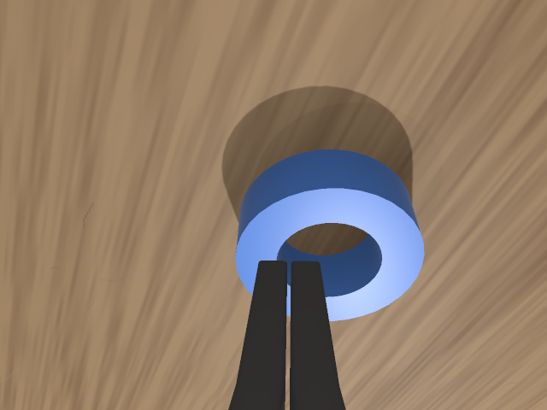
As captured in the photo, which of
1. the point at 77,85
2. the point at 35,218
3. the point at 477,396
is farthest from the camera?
the point at 477,396

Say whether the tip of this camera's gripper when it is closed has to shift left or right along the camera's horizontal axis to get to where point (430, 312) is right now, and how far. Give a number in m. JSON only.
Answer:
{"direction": "right", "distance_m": 0.058}

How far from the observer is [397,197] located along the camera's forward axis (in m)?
0.15

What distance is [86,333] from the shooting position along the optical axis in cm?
21.4

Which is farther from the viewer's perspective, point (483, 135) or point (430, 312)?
point (430, 312)

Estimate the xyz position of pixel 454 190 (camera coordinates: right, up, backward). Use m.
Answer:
(0.057, 0.004, -0.164)

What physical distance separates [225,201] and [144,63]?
0.05 meters

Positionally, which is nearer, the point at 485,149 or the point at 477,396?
the point at 485,149

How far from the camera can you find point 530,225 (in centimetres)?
17.3

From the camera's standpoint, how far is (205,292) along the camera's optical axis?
0.644 ft

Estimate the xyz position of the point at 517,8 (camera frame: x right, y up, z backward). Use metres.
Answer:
(0.060, 0.048, -0.128)

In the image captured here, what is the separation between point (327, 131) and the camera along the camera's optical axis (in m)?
0.15

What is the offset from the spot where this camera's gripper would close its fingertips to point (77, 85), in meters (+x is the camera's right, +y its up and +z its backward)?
(-0.057, 0.046, -0.045)

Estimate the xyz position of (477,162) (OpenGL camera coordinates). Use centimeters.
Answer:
(6.1, 1.3, -15.7)

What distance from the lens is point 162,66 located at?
139 millimetres

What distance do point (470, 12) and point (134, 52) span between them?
0.09 m

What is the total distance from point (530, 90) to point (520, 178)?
0.100 feet

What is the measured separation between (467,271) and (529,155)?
0.165ft

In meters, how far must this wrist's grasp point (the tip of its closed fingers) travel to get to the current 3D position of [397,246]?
0.07

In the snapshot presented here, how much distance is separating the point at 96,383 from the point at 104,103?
0.15m

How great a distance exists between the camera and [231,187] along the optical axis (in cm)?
16.5

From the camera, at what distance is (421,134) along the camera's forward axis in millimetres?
151

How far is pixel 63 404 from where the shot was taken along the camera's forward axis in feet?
0.82

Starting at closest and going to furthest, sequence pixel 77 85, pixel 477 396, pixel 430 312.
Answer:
pixel 77 85, pixel 430 312, pixel 477 396

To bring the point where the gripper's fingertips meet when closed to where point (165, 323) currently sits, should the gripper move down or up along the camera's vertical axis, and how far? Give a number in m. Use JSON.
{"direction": "down", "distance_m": 0.034}

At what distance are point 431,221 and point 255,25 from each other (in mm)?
86
